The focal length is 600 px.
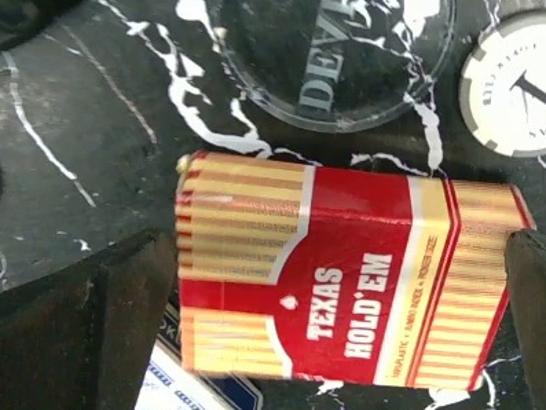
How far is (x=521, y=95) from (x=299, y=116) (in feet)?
0.191

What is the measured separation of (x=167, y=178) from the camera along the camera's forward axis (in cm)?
17.6

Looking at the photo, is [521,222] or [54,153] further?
[54,153]

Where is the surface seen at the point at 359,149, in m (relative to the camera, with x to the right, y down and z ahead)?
(0.024, -0.015, 0.164)

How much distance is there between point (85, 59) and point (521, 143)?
0.116 m

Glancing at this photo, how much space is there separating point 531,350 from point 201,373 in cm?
10.9

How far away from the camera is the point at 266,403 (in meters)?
0.225

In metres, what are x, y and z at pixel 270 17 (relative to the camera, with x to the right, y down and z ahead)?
(0.000, -0.045, 0.142)

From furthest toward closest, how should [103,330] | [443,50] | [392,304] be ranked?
[392,304], [443,50], [103,330]

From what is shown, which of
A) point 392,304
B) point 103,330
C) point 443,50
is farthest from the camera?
point 392,304

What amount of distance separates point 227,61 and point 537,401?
105 millimetres

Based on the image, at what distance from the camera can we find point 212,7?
14.7 centimetres

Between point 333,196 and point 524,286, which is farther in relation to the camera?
point 333,196

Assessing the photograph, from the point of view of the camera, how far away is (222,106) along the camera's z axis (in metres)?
0.162

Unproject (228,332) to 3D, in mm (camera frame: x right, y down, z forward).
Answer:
(-12, 36, 176)

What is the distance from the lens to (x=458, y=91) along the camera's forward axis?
0.149 m

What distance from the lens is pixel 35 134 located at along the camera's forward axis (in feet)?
0.567

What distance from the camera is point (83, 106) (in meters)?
0.166

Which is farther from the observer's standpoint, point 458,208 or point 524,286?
point 458,208

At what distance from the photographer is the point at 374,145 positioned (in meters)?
0.163

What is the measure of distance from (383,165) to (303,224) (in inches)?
1.22

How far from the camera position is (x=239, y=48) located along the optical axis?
147 mm
